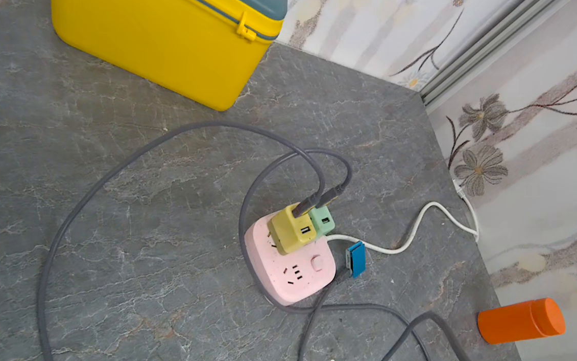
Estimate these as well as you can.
Looking at this photo, is the surface at (212, 92) or the yellow adapter at pixel (293, 231) farther from where the picture was taken?
=> surface at (212, 92)
Determine whether the pink power strip at pixel (293, 272) or the surface at (423, 295) is closer to the camera.
=> pink power strip at pixel (293, 272)
I want to know how far the surface at (478, 223) is from the camera. Measure in centimetres.
=> 75.7
At what distance from the camera does the surface at (400, 112) appear in centimetres?
=> 73.7
